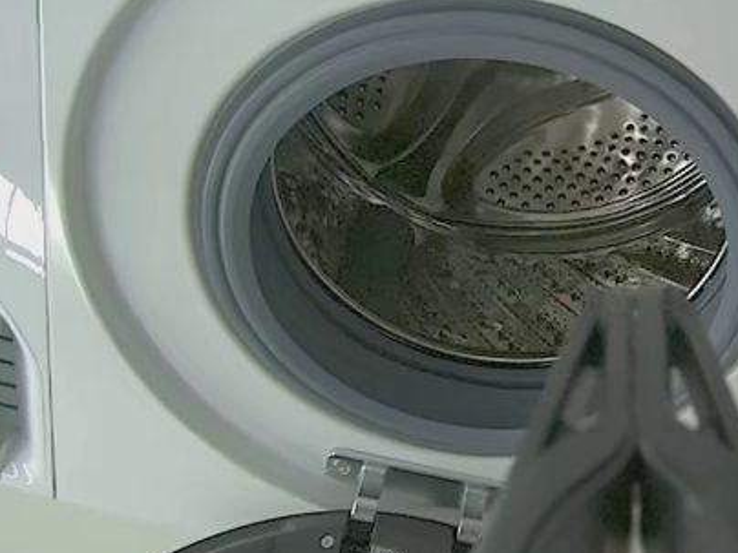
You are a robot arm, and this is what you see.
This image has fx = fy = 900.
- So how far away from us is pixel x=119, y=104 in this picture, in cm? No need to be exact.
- Around 51 centimeters
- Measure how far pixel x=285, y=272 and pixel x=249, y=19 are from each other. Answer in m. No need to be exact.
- Around 0.19 meters
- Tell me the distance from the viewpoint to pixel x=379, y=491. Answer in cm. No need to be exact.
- Around 67 centimeters
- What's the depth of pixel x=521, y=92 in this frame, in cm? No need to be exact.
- Around 87 centimeters
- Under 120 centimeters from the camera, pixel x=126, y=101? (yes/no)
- Yes
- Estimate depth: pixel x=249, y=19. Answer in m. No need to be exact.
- Around 0.46 meters
